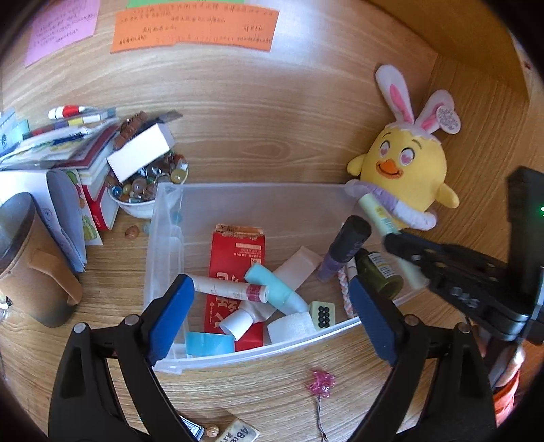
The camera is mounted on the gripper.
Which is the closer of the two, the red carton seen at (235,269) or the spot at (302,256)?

Closer: the red carton seen at (235,269)

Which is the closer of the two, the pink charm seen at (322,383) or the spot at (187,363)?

Closer: the spot at (187,363)

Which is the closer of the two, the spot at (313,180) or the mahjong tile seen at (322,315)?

Closer: the mahjong tile seen at (322,315)

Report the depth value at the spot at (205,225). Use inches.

That's 9 inches.

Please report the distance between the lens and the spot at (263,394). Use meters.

Estimated at 0.13 meters.

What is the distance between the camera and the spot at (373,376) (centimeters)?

The depth is 15 centimeters.

